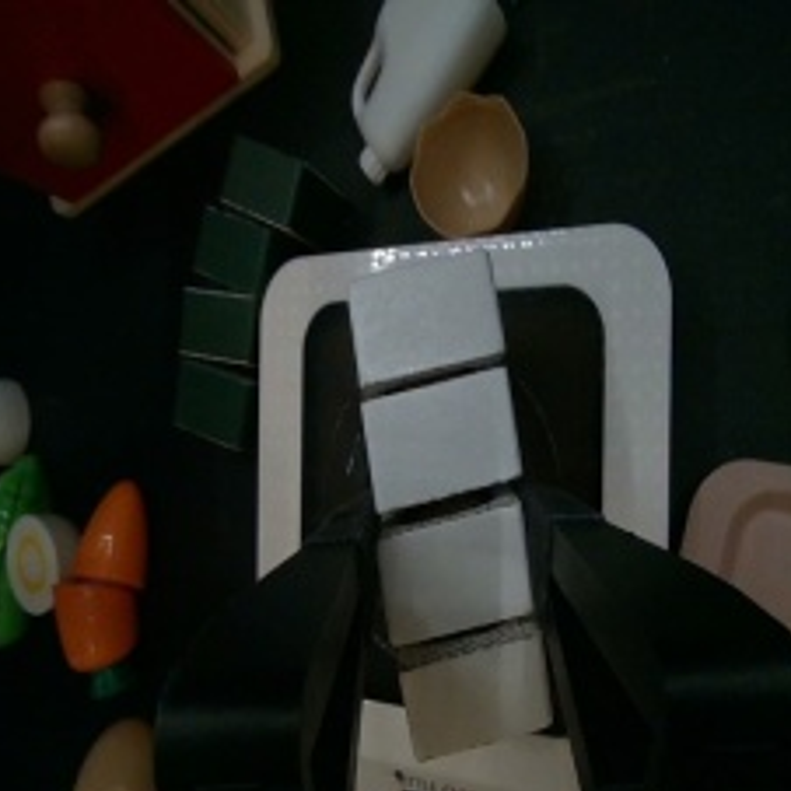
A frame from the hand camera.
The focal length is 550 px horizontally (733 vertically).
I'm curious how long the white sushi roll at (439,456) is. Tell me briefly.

Estimated 34 mm.

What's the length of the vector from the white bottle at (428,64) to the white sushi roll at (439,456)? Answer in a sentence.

It comes to 139 mm.

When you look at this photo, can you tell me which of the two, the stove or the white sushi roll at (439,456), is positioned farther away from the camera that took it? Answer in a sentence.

The stove is further.

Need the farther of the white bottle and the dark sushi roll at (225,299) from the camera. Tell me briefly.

Farther: the dark sushi roll

